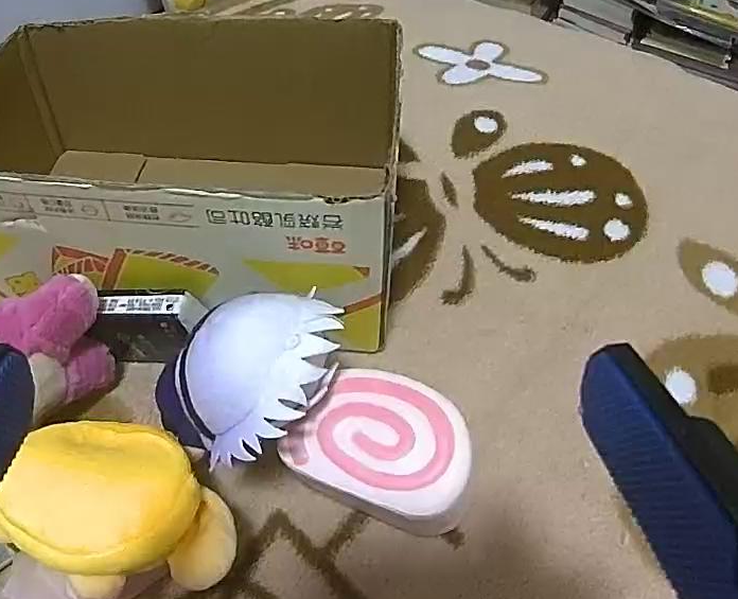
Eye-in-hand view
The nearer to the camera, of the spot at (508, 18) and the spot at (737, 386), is the spot at (737, 386).
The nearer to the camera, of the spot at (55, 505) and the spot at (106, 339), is the spot at (55, 505).
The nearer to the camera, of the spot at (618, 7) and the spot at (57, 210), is the spot at (57, 210).
